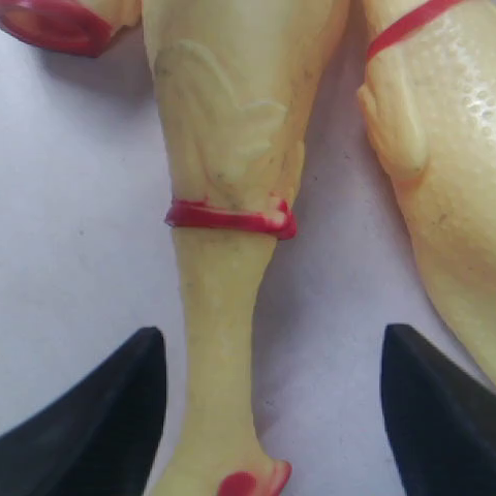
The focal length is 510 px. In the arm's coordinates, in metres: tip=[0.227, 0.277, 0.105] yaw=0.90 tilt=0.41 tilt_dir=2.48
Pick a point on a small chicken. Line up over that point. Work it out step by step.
Small chicken: at (488, 134)
Spot straight below the gripper: (268, 306)
Offset right in the image ≈ 0.076 m
Offset up in the image ≈ 0.069 m
Image right, in the arm's axes = (cos(yaw), sin(yaw)) = (cos(0.90), sin(0.90)) = (0.622, 0.783)
Image up, in the arm's axes = (-sin(yaw), cos(yaw)) = (-0.783, 0.622)
Move = offset right × image right + offset up × image up = 0.076 × (0.622, 0.783) + 0.069 × (-0.783, 0.622) = (-0.007, 0.102) m
New position = tip + move = (0.227, 0.277) + (-0.007, 0.102) = (0.220, 0.379) m
Length of the move = √((-0.007)² + 0.102²) = 0.102 m
Already lined up (within 0.02 m)? 0.102 ≥ 0.02, so no
